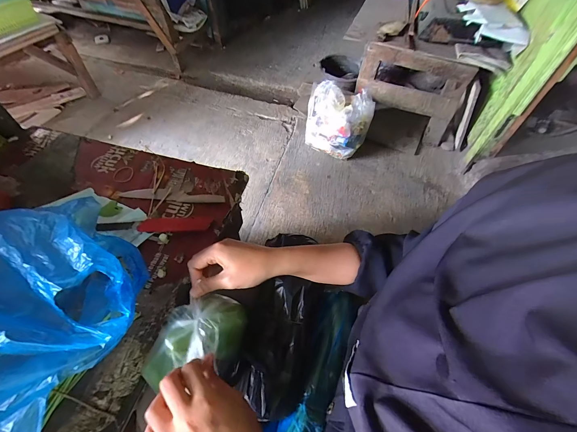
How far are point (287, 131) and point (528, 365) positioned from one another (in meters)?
1.673

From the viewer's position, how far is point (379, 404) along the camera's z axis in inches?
8.39

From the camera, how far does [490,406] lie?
0.489ft

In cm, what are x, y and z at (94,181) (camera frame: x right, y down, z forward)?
(-42.4, -7.6, 60.1)

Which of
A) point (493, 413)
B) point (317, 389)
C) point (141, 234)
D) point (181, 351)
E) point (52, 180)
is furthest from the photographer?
point (52, 180)

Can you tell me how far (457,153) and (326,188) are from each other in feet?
2.517

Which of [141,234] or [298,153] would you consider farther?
[298,153]

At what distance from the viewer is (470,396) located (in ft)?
0.519

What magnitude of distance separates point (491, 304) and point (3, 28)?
220.0 cm

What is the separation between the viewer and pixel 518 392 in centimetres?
15.0

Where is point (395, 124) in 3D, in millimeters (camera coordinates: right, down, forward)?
(614, -525, 1590)

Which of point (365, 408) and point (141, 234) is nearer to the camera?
point (365, 408)

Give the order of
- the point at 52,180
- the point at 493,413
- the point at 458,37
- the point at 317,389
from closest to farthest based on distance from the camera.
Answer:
the point at 493,413 < the point at 317,389 < the point at 52,180 < the point at 458,37

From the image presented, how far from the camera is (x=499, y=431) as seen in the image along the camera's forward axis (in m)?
0.139

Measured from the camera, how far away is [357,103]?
1.377m

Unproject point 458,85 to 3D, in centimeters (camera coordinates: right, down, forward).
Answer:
(82.1, -63.1, 133.7)

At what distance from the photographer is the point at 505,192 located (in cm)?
22.6

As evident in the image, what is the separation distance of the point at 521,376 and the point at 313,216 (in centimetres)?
119.1

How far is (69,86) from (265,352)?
7.980 ft

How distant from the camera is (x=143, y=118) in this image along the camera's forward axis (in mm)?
1712

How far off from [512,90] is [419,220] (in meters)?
0.643

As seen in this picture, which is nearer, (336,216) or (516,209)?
(516,209)

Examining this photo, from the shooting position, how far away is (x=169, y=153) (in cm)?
157.3
